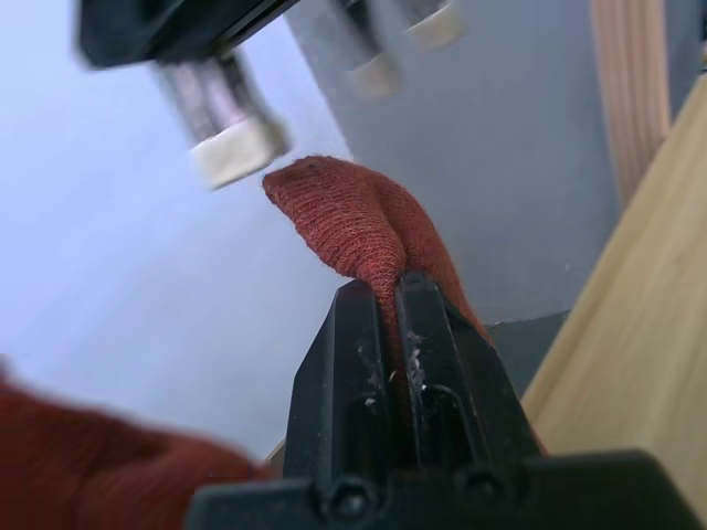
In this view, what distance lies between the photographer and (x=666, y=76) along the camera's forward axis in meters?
0.405

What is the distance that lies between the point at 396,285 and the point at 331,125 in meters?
0.935

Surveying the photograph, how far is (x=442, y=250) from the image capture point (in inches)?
4.71

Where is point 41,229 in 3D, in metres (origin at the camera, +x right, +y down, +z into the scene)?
(-0.471, -0.056, 0.634)

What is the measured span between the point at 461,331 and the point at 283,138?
0.245 ft

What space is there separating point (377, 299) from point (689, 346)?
0.220m

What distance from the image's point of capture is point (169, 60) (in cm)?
10.6

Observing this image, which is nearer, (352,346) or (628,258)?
(352,346)

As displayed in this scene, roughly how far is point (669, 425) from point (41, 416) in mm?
243

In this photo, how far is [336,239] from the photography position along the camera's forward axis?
4.07 inches

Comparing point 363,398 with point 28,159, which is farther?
point 28,159

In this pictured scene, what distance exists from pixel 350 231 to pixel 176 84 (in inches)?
2.41

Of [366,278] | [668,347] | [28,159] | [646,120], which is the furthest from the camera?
[28,159]

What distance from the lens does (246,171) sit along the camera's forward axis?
12.0 cm

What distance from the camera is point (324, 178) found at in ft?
0.373

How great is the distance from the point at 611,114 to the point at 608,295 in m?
0.265

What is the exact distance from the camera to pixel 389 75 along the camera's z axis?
7.12 inches

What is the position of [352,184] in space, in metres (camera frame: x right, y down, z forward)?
(-0.001, -0.021, 0.113)

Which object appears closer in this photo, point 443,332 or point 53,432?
point 443,332

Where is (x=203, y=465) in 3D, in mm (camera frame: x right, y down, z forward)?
(-42, 54, 117)

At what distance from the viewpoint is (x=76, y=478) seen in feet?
0.363

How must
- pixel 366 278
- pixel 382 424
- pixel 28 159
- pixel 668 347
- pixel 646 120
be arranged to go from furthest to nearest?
pixel 28 159
pixel 646 120
pixel 668 347
pixel 366 278
pixel 382 424

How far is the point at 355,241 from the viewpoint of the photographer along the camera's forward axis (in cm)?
10.1
